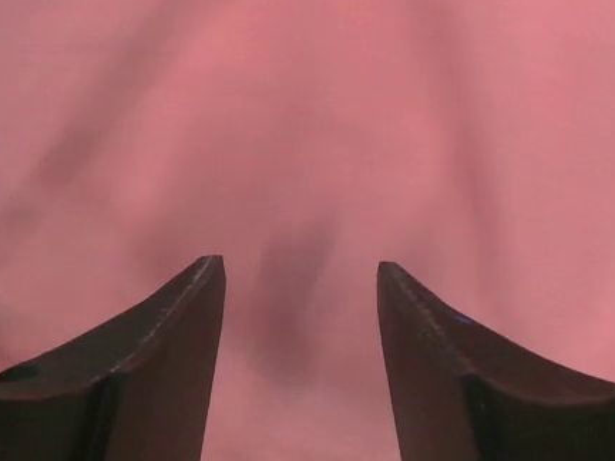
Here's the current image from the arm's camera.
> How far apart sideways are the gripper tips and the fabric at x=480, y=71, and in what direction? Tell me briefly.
Maybe 53 millimeters right.
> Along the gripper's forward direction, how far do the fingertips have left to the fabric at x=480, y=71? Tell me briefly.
53 millimeters more.
